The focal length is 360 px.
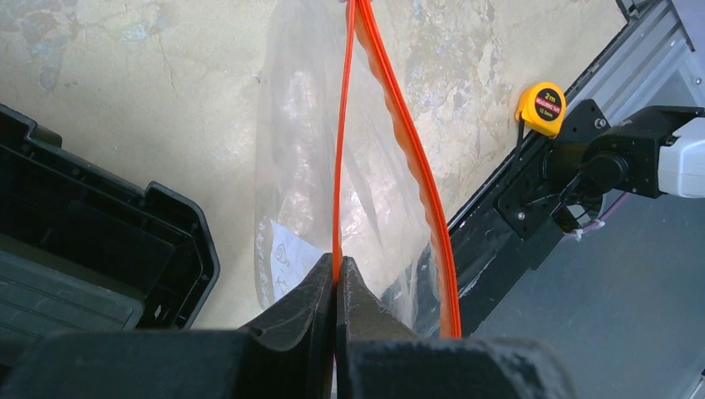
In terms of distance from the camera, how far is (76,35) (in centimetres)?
30.5

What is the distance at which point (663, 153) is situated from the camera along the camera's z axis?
1.014 ft

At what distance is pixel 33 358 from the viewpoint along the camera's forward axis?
3.4cm

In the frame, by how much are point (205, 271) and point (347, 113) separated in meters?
0.219

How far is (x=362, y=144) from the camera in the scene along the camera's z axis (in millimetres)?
393

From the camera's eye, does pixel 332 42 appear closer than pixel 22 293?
No

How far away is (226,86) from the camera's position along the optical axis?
0.344m

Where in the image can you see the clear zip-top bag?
(378, 199)

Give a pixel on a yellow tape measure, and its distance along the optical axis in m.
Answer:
[540, 107], 0.431 m

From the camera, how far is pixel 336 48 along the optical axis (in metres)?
0.378

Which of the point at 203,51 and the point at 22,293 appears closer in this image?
the point at 22,293

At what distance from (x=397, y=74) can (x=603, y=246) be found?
377 mm

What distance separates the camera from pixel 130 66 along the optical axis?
31.9 centimetres

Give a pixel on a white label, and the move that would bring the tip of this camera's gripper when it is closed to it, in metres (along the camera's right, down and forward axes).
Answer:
[287,253], offset (-0.066, 0.031, 0.226)

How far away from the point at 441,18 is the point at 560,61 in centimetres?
17.8

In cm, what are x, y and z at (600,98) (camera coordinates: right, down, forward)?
(32.7, -13.8, 47.7)

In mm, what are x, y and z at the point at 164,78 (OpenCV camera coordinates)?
(-178, -113, 328)

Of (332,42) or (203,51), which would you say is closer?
(203,51)

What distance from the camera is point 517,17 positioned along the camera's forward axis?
43.5cm

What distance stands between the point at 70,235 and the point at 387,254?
29.0 centimetres
